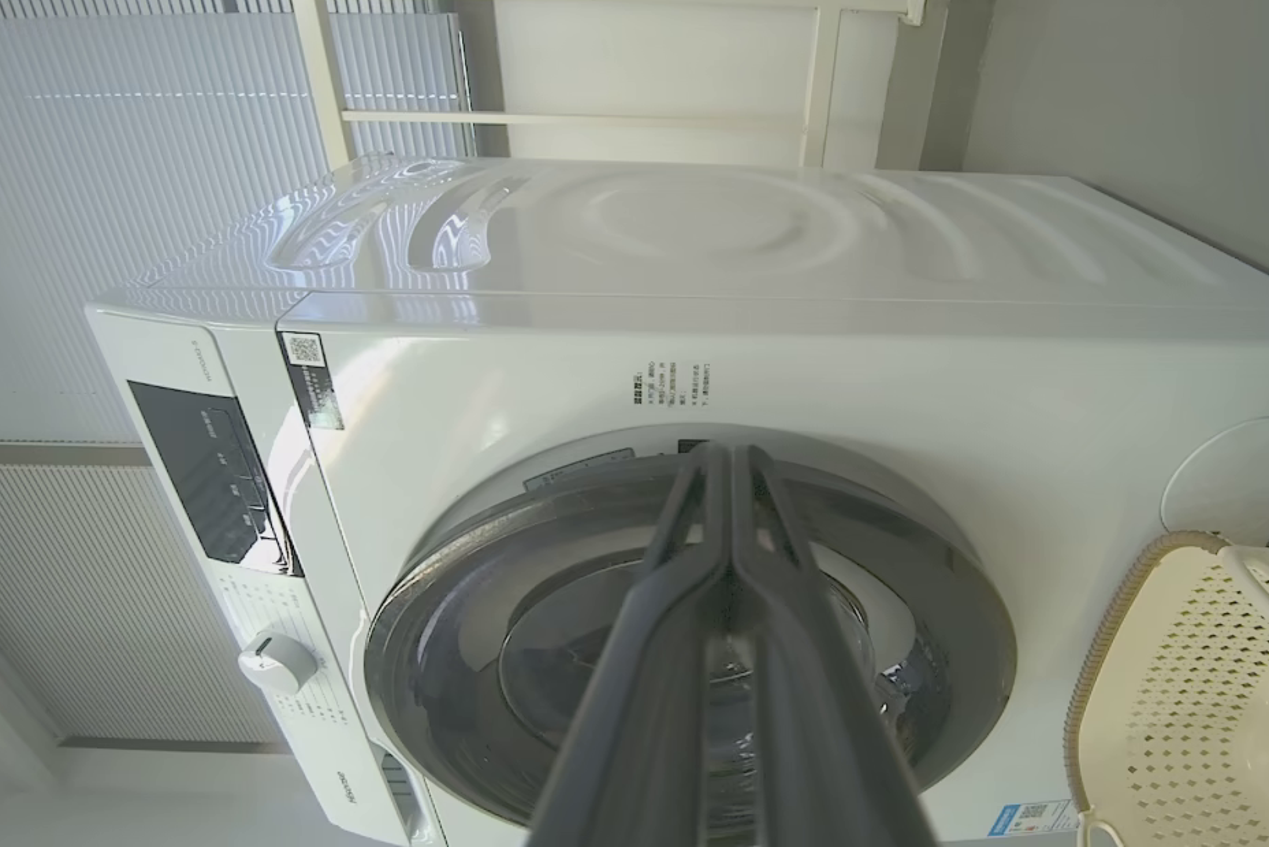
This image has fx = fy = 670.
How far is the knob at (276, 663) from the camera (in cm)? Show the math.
Physical size ~ 4.9 cm
Edge pixels: (253, 640), (300, 687)
Size in pixels = sqrt((300 - 253)**2 + (687 - 640)**2) = 66 px
Distance = focal length * physical size / size in pixels = 670 * 4.9 / 66 = 49.7 cm
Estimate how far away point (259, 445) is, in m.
0.407
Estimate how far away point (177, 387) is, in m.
0.387
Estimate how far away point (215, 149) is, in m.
1.193
